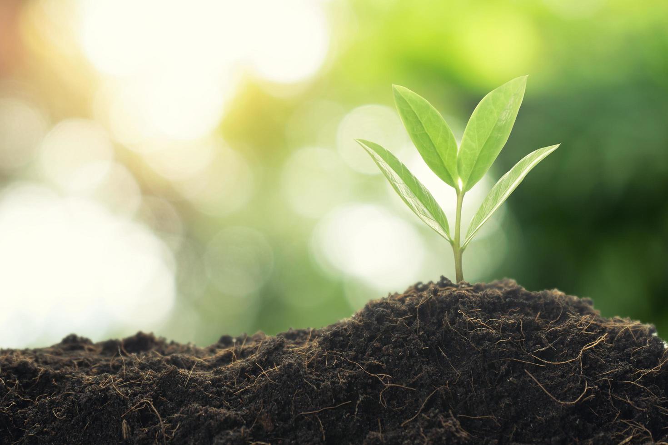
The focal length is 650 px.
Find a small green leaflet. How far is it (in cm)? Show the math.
Pixel: (489, 131)
Edges: (463, 190), (517, 77)
Apparent size = sqrt((517 - 463)^2 + (190 - 77)^2) = 125 px
Real size: about 6.0 cm
Depth = focal length * real size / apparent size = 650 * 6.0 / 125 = 31.2 cm
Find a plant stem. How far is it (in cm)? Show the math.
Pixel: (457, 239)
Edges: (457, 282), (459, 190)
Apparent size = sqrt((459 - 457)^2 + (282 - 190)^2) = 92 px
Real size: about 4.5 cm
Depth = focal length * real size / apparent size = 650 * 4.5 / 92 = 31.8 cm
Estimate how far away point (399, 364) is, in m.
0.28
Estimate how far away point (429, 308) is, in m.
0.30
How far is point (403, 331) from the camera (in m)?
0.29
